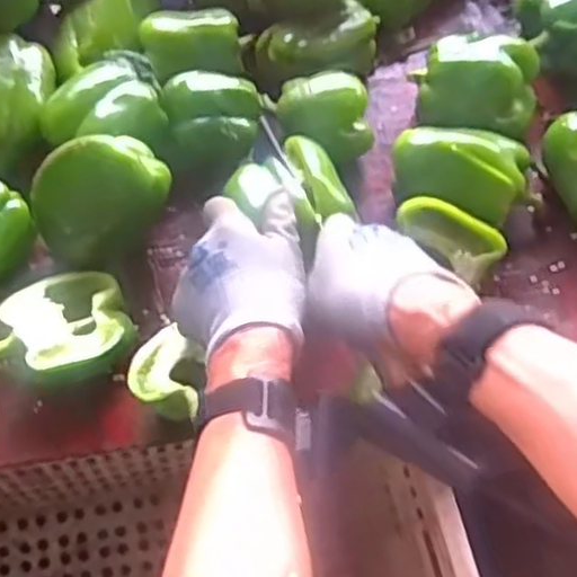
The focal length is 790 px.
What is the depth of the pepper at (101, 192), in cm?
61.1
